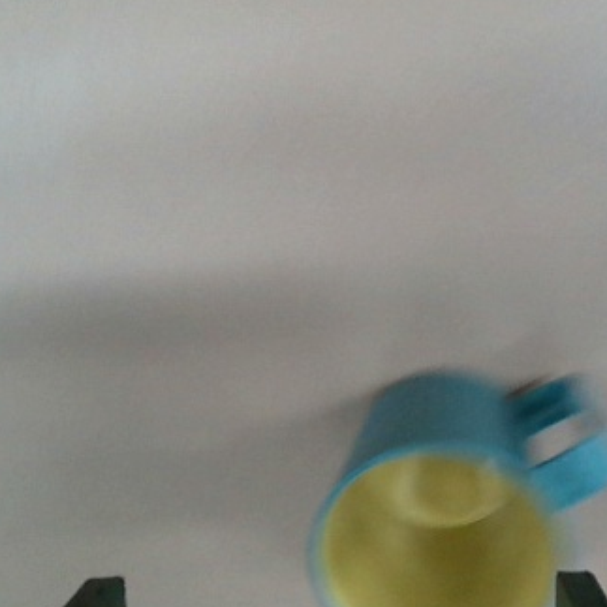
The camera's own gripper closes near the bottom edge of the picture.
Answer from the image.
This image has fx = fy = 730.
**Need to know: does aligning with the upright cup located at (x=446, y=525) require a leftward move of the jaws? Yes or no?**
No.

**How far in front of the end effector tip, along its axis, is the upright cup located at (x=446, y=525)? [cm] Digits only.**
14.9

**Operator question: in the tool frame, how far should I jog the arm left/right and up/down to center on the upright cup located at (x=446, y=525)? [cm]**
right by 3.7 and down by 4.7

